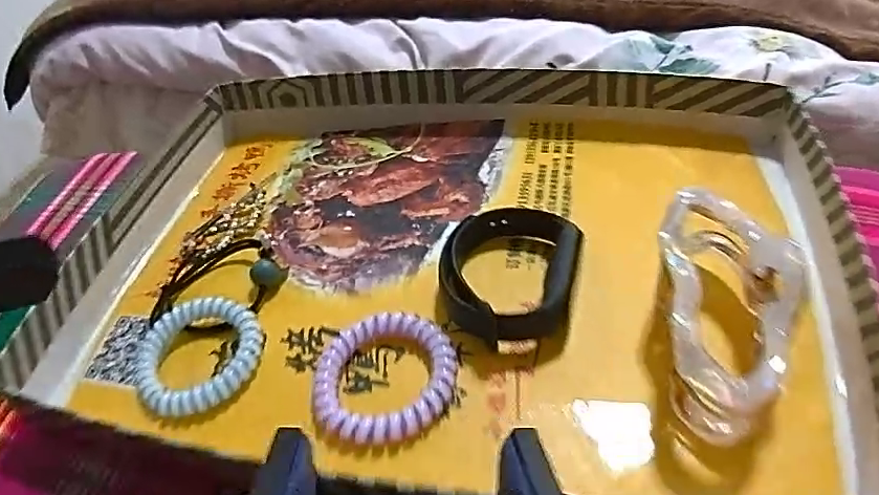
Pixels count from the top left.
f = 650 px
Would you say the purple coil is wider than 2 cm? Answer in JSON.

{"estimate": true}

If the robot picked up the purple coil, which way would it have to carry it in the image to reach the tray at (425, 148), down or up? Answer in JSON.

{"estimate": "up"}

